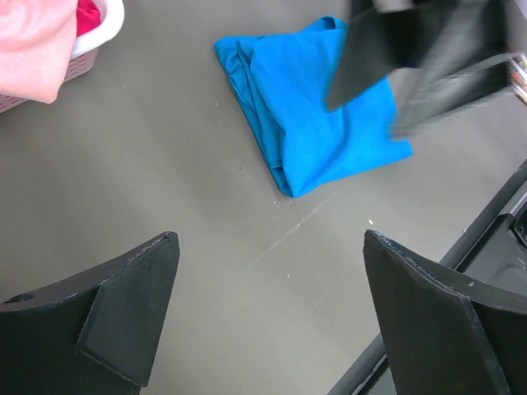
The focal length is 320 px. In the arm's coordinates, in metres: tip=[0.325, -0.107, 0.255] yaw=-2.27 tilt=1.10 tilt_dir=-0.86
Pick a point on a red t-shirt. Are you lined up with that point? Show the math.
Red t-shirt: at (86, 15)
Where the gripper would land if it went straight down: (212, 254)
Error right in the picture ≈ -0.129 m
Error up in the picture ≈ 0.204 m
Picture right, in the arm's axes = (cos(yaw), sin(yaw)) = (cos(-2.27), sin(-2.27)) = (-0.644, -0.765)
Picture up, in the arm's axes = (-sin(yaw), cos(yaw)) = (0.765, -0.644)
Move = error right × picture right + error up × picture up = -0.129 × (-0.644, -0.765) + 0.204 × (0.765, -0.644) = (0.239, -0.033) m
Target = tip + move = (0.325, -0.107) + (0.239, -0.033) = (0.564, -0.140) m
Distance to move = √(0.239² + (-0.033)²) = 0.241 m
Lined up (within 0.02 m)? 0.241 ≥ 0.02, so no
